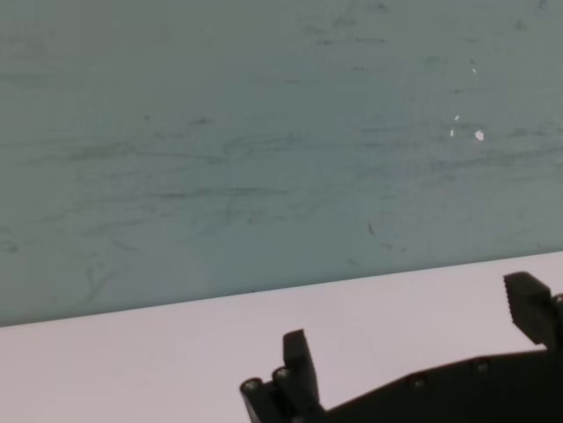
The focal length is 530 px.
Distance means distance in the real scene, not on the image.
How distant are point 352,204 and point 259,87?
0.134m

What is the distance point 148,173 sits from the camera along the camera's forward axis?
459 millimetres

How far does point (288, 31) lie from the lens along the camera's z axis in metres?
0.442

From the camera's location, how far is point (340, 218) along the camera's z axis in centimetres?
49.2

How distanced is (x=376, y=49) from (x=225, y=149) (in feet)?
0.508

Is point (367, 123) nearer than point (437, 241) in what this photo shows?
Yes

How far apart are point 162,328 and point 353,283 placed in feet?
0.584

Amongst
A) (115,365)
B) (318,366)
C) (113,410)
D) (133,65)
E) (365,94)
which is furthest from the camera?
(365,94)

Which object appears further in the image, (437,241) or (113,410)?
(437,241)

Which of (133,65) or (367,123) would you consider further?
(367,123)

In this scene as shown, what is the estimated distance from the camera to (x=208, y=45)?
43.7cm

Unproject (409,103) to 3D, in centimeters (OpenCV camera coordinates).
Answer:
(10.8, -10.5, 47.2)

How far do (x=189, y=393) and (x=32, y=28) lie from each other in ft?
0.994

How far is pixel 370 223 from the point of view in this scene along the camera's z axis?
1.633 ft

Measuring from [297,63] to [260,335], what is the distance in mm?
227

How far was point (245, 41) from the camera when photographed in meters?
0.440

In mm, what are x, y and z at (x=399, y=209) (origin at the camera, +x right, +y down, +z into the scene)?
(105, -11, 498)

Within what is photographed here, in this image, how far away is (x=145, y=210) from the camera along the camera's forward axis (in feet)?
1.533

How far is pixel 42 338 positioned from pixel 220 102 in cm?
24.7

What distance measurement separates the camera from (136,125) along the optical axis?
1.466 feet

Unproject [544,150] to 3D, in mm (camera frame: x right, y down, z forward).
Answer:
(240, -67, 500)

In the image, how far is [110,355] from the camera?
409mm

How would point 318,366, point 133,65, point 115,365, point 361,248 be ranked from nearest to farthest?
point 318,366 → point 115,365 → point 133,65 → point 361,248
